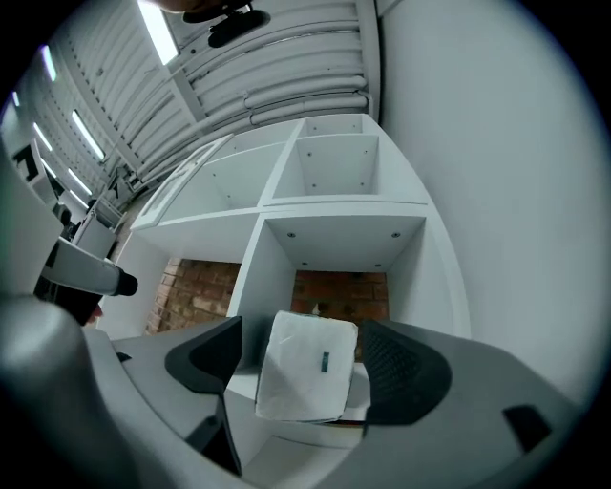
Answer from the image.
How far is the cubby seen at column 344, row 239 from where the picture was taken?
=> The cubby seen at column 344, row 239 is at a depth of 25.2 centimetres.
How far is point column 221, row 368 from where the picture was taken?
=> Point column 221, row 368 is at a depth of 5.5 centimetres.
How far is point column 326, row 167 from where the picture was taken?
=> Point column 326, row 167 is at a depth of 46.2 centimetres.
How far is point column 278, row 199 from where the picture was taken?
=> Point column 278, row 199 is at a depth of 25.0 centimetres.
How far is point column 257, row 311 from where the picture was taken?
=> Point column 257, row 311 is at a depth of 20.8 centimetres.
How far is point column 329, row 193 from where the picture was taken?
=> Point column 329, row 193 is at a depth of 55.6 centimetres.
